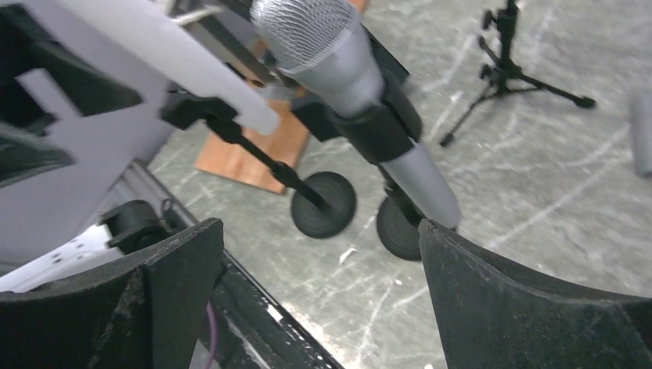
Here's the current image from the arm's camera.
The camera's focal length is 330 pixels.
the stand at [506, 72] side-to-side offset from the jaws = Right: 0.23 meters
the grey microphone at [311, 31]/the white microphone at [130, 21] closer to jaws = The grey microphone
the stand at [506, 72] forward distance from tips along the tool axis = 0.31 meters
